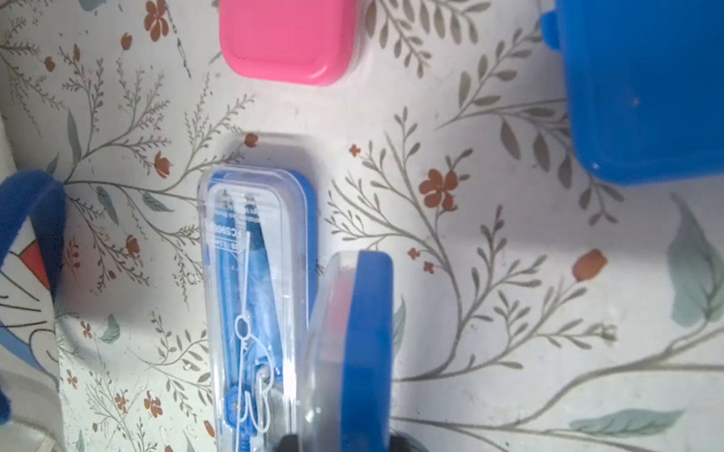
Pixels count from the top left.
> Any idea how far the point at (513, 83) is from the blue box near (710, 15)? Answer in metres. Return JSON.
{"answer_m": 0.043}
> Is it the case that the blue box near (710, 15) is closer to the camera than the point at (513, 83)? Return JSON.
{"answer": true}
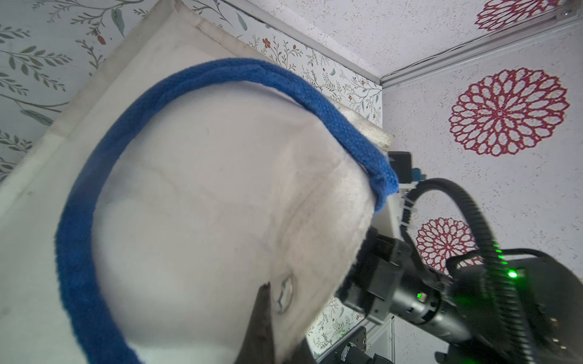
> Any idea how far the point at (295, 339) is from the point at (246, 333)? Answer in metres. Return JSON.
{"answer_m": 0.016}
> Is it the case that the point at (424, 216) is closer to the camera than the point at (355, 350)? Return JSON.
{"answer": false}
